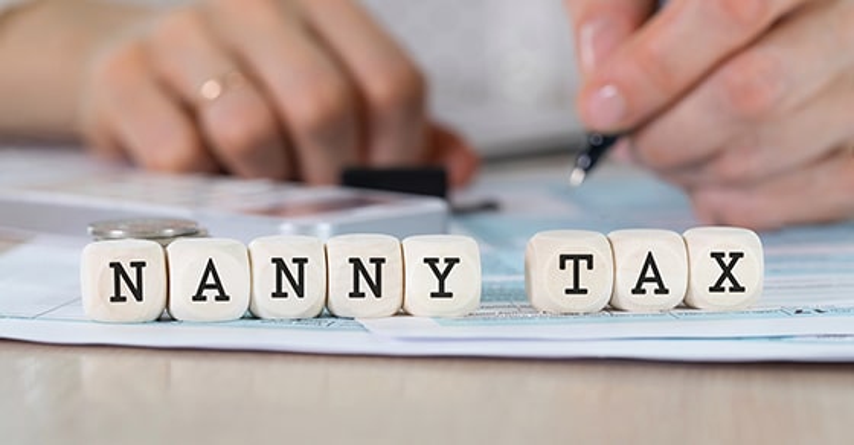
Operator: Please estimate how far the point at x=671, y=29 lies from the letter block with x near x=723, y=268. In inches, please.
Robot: 2.7 inches
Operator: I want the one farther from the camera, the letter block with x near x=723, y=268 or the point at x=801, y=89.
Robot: The point at x=801, y=89
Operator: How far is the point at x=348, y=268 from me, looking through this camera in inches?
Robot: 8.2 inches
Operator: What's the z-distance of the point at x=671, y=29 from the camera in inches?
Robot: 10.7 inches
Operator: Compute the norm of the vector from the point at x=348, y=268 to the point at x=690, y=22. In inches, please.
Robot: 3.5 inches
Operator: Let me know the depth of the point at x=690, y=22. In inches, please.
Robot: 10.7 inches
